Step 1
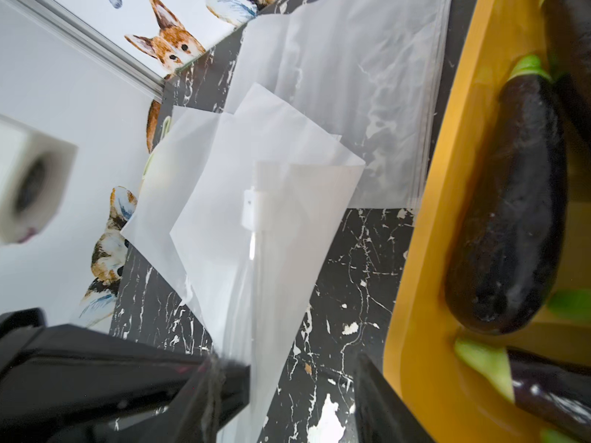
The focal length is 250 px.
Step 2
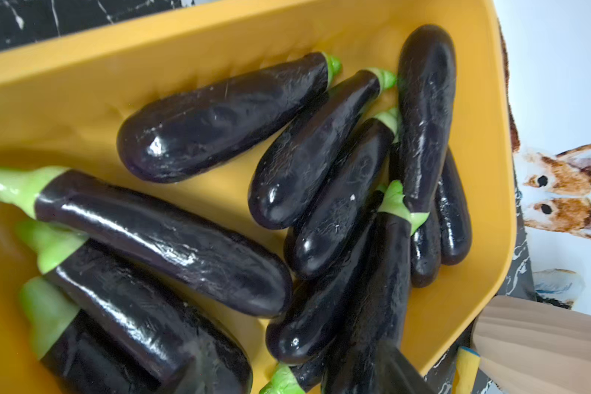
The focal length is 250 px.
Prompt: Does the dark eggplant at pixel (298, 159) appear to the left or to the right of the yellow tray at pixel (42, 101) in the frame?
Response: right

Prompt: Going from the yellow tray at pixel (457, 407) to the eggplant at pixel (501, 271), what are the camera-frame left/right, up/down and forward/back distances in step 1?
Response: right by 1.5 cm; up by 7.0 cm; back by 1.1 cm

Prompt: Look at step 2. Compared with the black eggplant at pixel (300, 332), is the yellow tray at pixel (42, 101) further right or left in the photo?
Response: left

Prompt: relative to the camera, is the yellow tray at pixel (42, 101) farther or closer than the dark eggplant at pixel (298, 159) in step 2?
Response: closer

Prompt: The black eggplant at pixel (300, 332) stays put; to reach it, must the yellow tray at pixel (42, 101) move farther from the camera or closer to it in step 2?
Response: farther

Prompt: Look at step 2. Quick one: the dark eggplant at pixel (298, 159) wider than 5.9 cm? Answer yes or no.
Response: no

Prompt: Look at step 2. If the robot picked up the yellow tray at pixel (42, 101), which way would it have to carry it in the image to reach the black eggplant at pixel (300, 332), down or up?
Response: down

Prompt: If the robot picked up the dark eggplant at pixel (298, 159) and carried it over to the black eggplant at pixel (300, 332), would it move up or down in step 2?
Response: down

